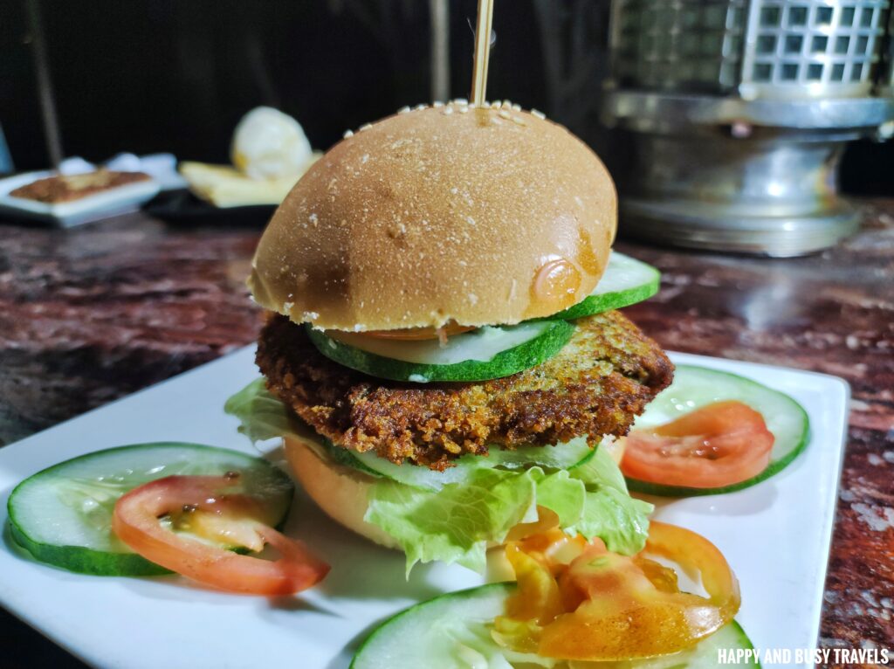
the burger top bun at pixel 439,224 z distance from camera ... 8.9 inches.
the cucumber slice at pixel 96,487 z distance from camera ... 10.0 inches.
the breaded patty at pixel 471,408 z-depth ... 9.1 inches.
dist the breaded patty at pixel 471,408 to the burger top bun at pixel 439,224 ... 1.8 inches.
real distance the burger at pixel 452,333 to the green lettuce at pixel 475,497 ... 1.6 inches.
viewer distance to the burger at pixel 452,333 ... 9.2 inches.
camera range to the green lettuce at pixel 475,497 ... 9.1 inches.
